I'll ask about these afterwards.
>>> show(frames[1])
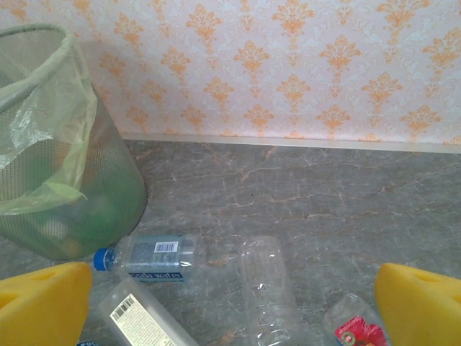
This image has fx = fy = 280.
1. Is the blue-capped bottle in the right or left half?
left
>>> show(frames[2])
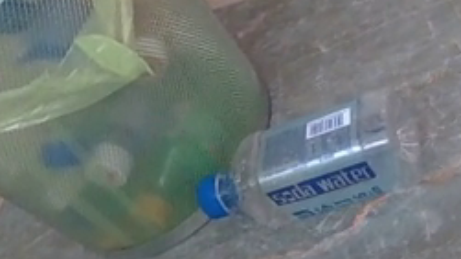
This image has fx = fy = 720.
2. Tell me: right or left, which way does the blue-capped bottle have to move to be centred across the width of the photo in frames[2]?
left
